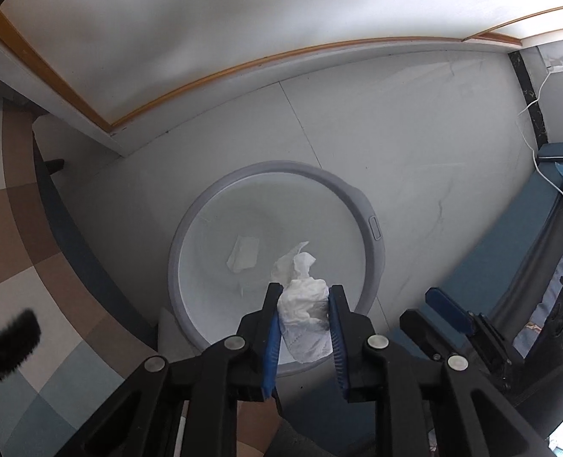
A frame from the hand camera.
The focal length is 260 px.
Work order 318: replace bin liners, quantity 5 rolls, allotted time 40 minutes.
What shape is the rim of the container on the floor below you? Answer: The container's rim is round.
Depth to the round grey bin at (373, 237), please. Answer in mm. Say it as you would aloud. Answer: Two hundred fifty-three millimetres.
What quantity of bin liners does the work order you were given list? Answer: The work order lists 5 rolls of bin liners.
I need to know: is point (361, 309) over 400 millimetres from the camera? Yes or no? Answer: No.
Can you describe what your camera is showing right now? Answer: A black and blue gripper holds a crumpled white piece of paper or tissue above an open container on a pale tiled floor, with a checked fabric on the left.
Guess how far point (148, 35) is from the lens. Answer in mm. Say it as you would aloud. Answer: One hundred forty-three millimetres.
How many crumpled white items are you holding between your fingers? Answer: I am holding one crumpled white item.
Let me know the depth of the spot at (304, 314). Answer in mm. Say it as you would aloud. Answer: Ninety-four millimetres.
